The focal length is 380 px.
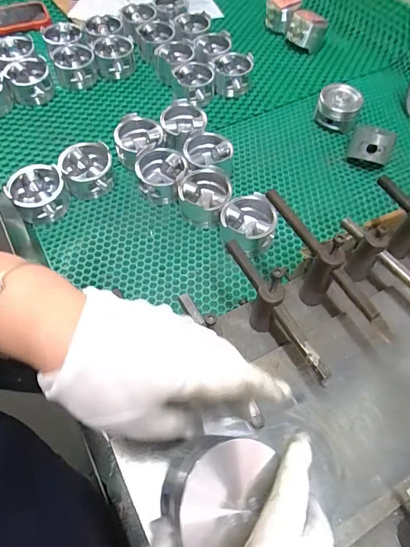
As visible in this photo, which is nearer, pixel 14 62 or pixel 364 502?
pixel 364 502

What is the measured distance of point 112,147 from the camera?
2.286 feet

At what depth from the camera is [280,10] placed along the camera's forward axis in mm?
886

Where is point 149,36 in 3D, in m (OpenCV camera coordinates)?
(-0.119, -0.508, 0.820)

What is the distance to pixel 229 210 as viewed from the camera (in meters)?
0.551

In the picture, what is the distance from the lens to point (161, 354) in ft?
0.758

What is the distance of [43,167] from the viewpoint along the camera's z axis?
58.7 cm

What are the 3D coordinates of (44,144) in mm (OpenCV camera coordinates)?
(-284, -228, 677)

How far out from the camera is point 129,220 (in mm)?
591

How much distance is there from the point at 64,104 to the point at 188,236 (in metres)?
0.383

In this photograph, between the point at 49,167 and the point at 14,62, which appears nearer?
the point at 49,167

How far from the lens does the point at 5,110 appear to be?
0.700 m

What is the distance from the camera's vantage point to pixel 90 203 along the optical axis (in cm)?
60.8

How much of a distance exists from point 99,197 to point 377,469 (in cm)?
51.7

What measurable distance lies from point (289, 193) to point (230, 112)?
22.5 cm

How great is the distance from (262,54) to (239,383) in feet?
2.759

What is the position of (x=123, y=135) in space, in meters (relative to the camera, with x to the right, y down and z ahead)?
(-0.140, -0.236, 0.652)

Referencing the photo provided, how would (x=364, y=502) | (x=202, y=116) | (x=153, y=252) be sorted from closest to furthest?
1. (x=364, y=502)
2. (x=153, y=252)
3. (x=202, y=116)

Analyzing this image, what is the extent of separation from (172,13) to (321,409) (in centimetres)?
92.2

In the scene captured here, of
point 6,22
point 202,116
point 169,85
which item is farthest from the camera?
point 6,22

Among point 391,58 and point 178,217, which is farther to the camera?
point 391,58

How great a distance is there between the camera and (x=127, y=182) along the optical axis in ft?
2.085

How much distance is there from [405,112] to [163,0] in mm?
591
